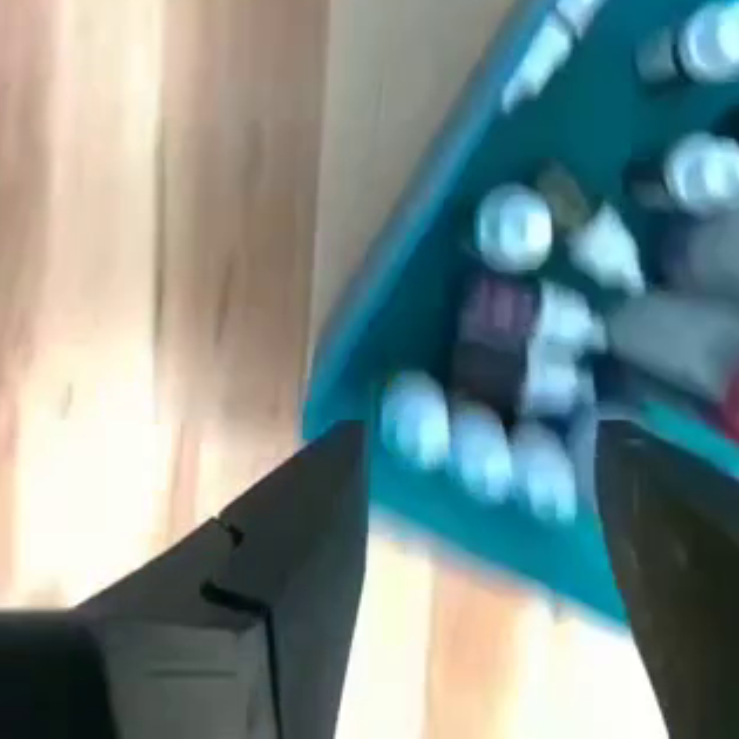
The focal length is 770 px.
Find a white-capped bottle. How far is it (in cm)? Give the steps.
Position in the image: (712, 48)
Opposite edges: (690, 19), (728, 81)
Size in the image = sqrt((728 - 690)^2 + (81 - 19)^2) = 73 px
Real size ≈ 1.9 cm
Distance from the camera = focal length * real size / size in the image = 770 * 1.9 / 73 = 20.0 cm
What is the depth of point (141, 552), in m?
0.211
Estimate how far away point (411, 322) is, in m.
0.212
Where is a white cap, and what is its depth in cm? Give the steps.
Position in the image: (512, 221)
Opposite edges: (513, 186), (513, 270)
Size in the image = 270 - 186 = 84 px
Real size ≈ 2.0 cm
Distance from the camera = focal length * real size / size in the image = 770 * 2.0 / 84 = 18.3 cm
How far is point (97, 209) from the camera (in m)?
0.194
